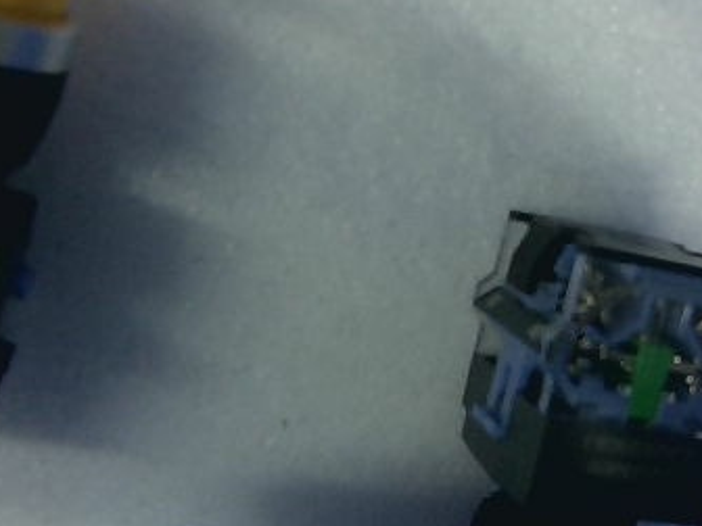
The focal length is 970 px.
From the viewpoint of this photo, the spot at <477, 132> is 15 centimetres away.
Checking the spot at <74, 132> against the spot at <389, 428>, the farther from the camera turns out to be the spot at <389, 428>.
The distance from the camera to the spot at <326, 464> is 16 centimetres.
